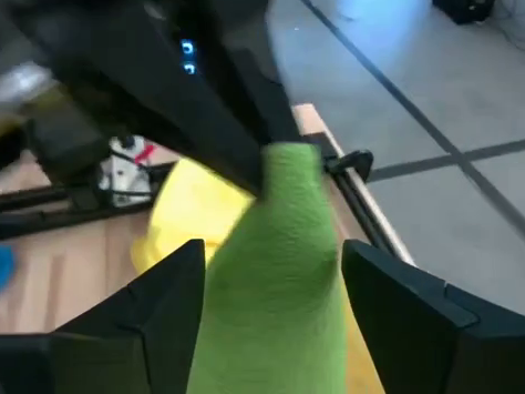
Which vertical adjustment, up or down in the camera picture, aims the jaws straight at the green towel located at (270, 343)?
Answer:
Should be down.
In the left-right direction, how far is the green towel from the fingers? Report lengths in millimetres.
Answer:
I'd say 4 millimetres to the left.
